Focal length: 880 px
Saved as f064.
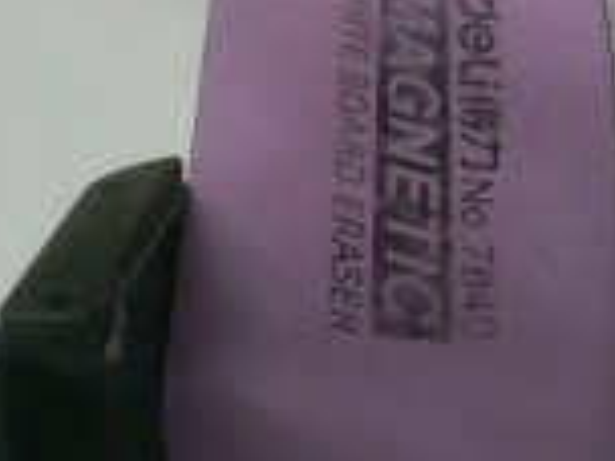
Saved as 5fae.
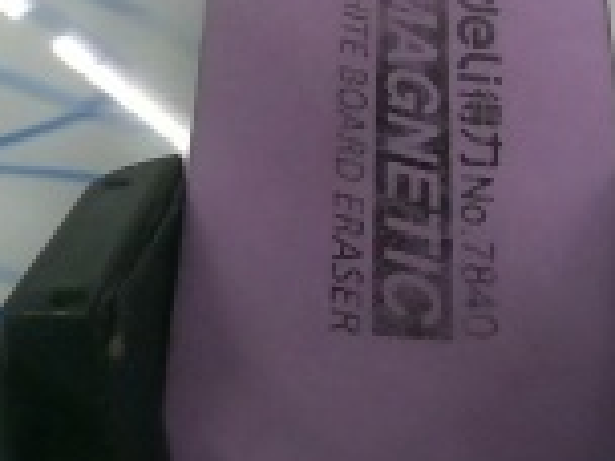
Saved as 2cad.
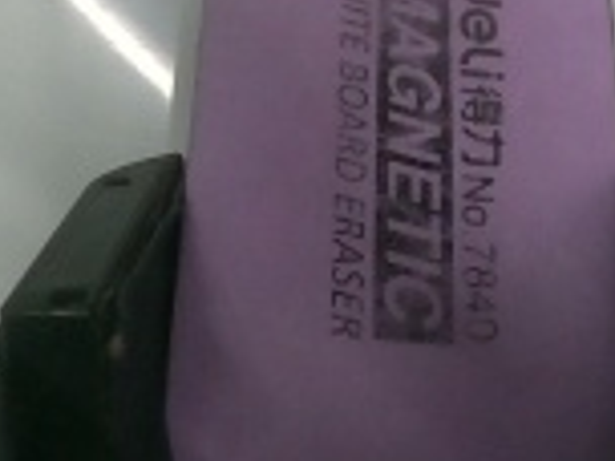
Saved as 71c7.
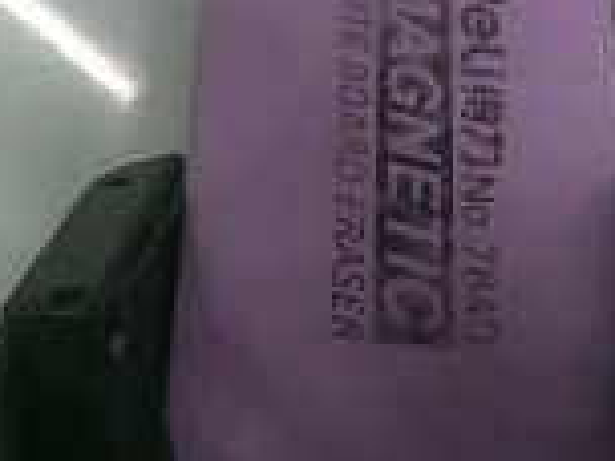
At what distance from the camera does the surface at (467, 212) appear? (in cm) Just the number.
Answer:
8.4
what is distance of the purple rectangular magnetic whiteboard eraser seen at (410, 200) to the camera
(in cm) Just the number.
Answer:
8.4
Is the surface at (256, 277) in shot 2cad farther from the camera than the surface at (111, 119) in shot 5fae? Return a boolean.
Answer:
False
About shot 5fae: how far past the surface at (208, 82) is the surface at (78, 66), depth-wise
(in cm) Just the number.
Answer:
4.0
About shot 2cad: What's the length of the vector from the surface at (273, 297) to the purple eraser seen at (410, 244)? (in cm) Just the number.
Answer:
1.4
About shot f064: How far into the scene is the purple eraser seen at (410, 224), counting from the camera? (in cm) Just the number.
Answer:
8.4
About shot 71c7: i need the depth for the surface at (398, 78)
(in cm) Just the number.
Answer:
8.6
